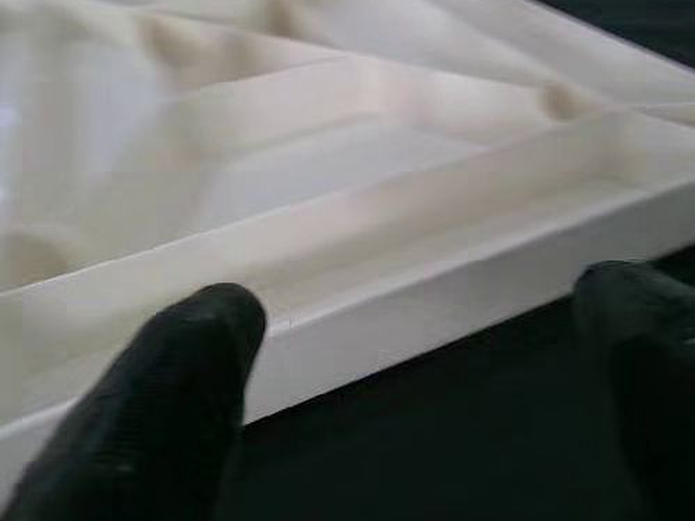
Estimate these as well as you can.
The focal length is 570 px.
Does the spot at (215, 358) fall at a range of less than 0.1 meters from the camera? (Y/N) Y
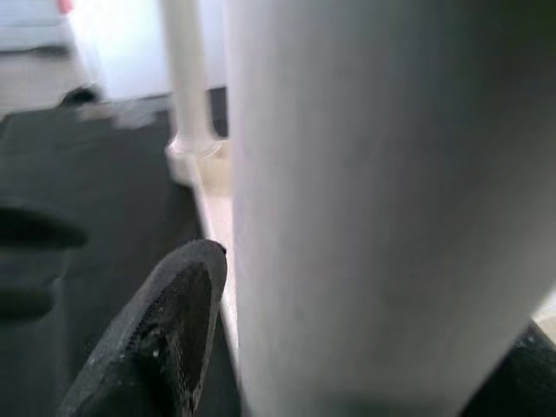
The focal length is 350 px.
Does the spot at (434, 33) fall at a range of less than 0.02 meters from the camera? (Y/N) N
